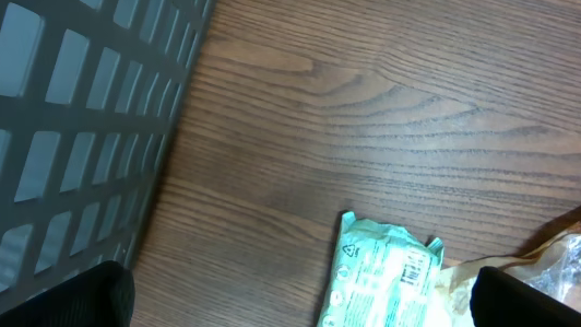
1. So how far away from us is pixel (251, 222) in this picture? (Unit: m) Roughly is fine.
about 0.29 metres
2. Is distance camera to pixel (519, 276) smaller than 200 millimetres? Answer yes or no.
no
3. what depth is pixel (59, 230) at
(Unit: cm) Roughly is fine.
about 15 centimetres
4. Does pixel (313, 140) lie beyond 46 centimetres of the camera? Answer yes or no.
no
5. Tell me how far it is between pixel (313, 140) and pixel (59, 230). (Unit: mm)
about 182 millimetres
